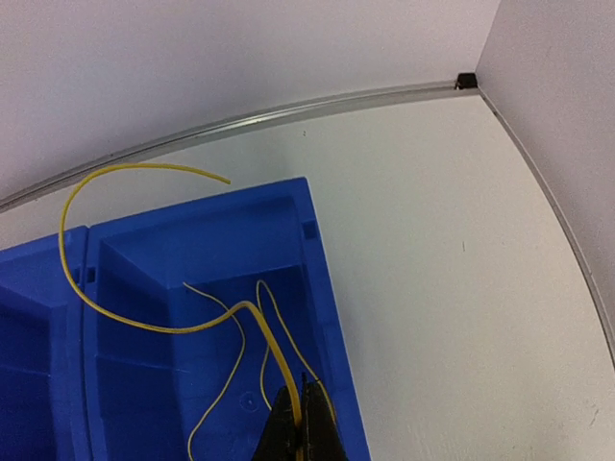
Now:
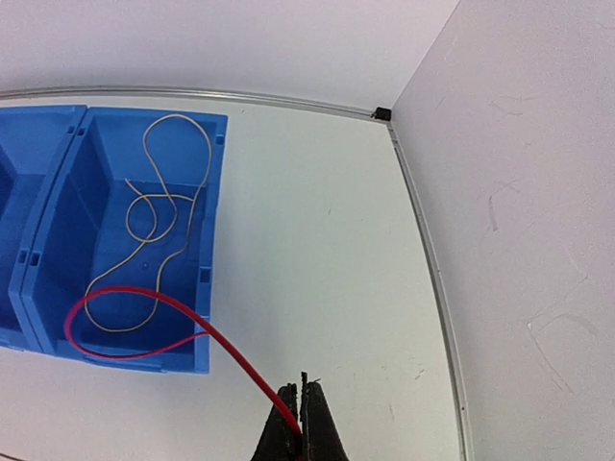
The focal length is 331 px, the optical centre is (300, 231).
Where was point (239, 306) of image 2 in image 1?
[387, 418]
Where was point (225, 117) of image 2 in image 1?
[300, 183]
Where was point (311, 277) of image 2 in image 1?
[466, 347]
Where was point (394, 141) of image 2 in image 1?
[495, 113]
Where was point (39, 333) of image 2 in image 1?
out of view
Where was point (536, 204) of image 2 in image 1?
out of view
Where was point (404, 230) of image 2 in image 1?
[548, 237]
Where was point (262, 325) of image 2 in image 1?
[420, 431]
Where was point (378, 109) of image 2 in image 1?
[459, 76]
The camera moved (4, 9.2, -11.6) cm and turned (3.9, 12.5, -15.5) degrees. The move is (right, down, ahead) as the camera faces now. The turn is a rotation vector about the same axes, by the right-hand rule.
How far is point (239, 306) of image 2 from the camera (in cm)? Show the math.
Match in image 1: (387, 418)
Lens distortion: too large to triangulate
Depth by eye ≈ 34.0 cm
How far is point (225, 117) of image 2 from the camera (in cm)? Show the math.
Match in image 1: (300, 183)
Lens distortion: too large to triangulate
Depth by eye ≈ 31.4 cm
